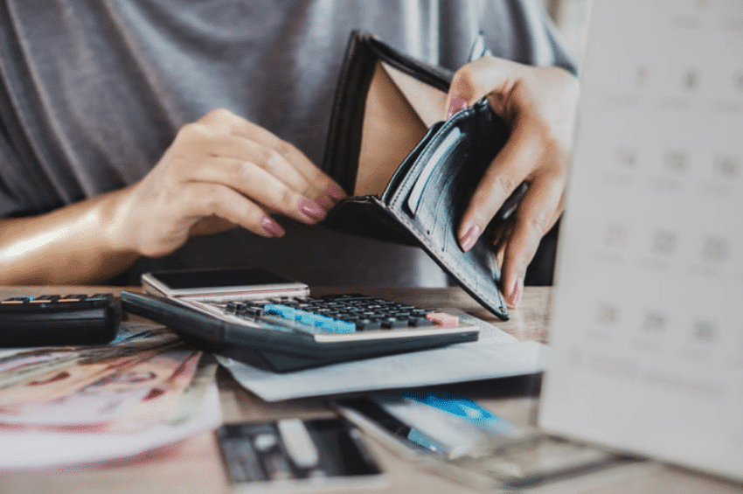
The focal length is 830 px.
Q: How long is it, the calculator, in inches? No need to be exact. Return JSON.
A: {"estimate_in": 6}
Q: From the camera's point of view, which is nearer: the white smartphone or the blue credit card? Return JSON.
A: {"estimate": "blue credit card"}
